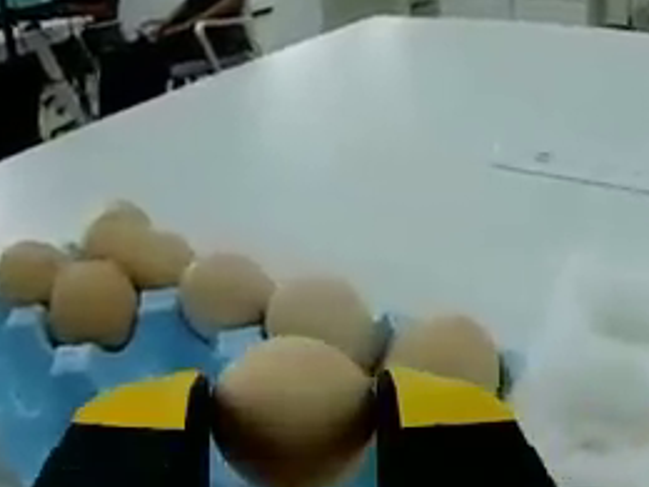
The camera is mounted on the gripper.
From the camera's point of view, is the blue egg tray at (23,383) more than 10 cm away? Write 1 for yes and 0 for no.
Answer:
1
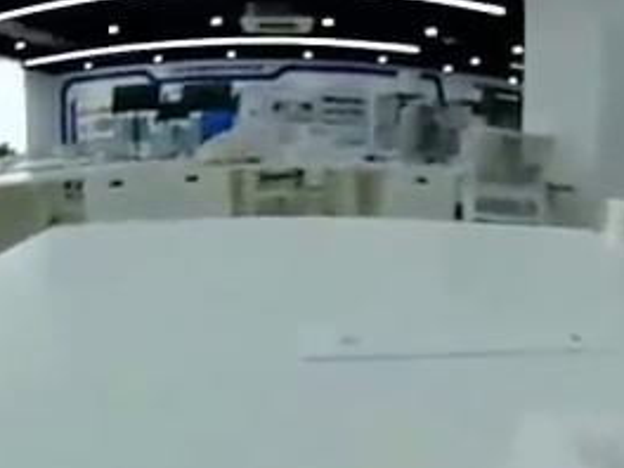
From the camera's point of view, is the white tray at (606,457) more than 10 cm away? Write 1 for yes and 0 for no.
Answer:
1
